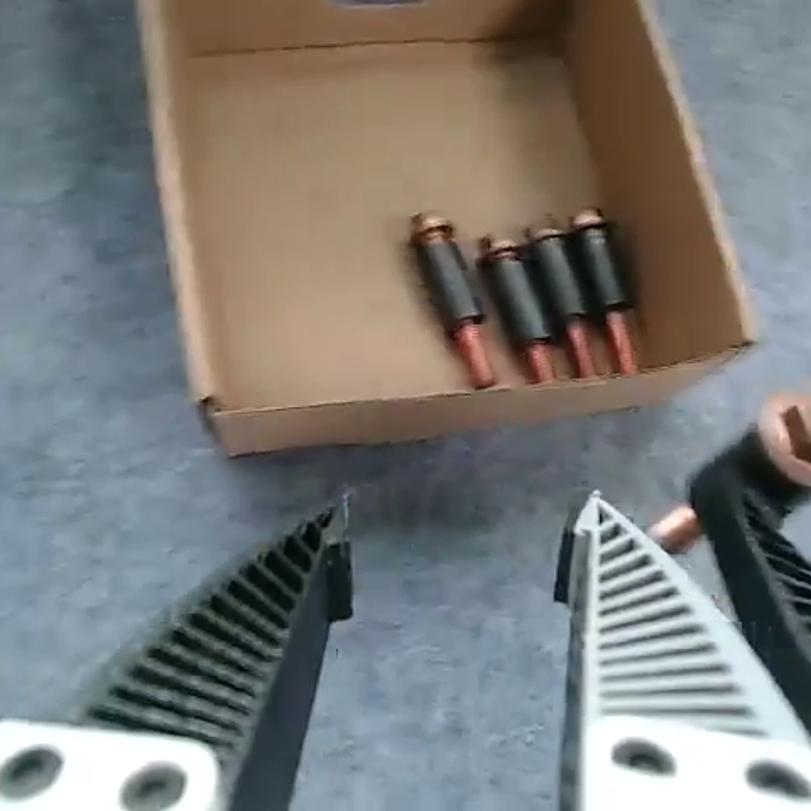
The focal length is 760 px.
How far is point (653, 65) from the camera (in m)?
0.286
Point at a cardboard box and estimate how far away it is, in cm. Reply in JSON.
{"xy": [316, 122], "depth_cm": 32.9}
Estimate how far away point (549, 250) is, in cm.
30.4
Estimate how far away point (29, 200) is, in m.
0.308
